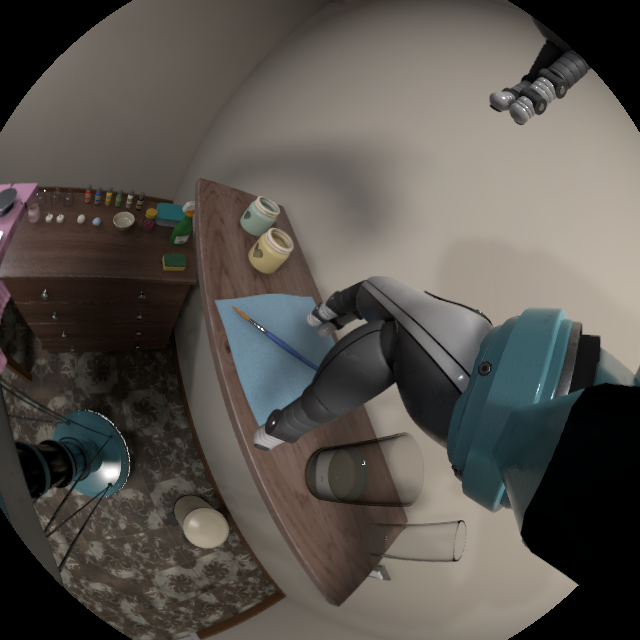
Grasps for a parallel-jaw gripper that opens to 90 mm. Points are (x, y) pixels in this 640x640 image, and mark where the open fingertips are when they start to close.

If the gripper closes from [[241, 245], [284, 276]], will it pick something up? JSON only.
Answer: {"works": false, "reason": "slips"}

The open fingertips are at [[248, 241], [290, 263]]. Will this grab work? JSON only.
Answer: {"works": true}

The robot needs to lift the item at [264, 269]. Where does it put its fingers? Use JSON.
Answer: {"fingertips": [[253, 235], [288, 265]]}

